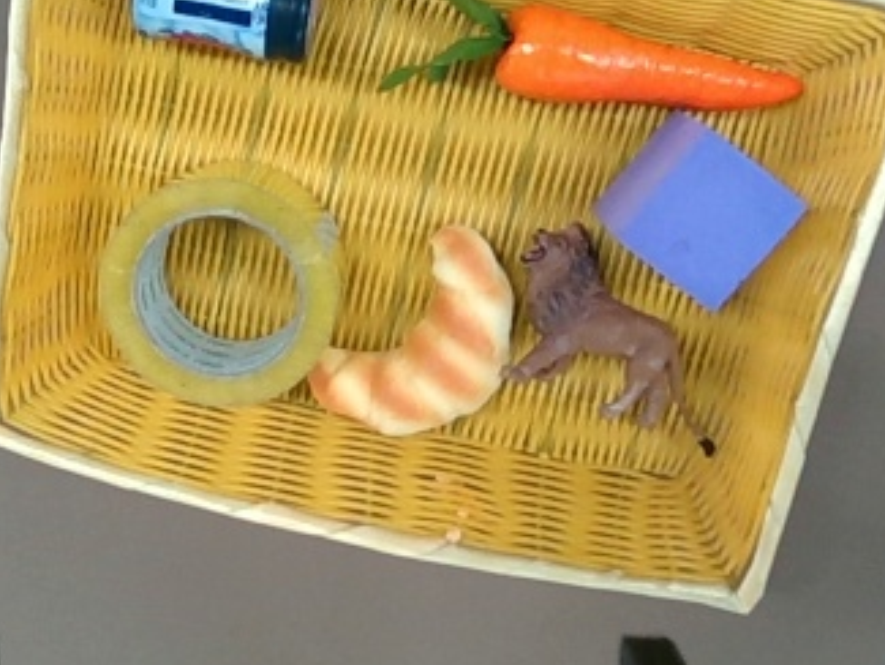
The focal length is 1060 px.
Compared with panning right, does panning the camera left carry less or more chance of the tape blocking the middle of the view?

More.

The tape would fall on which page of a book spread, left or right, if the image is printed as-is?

Left.

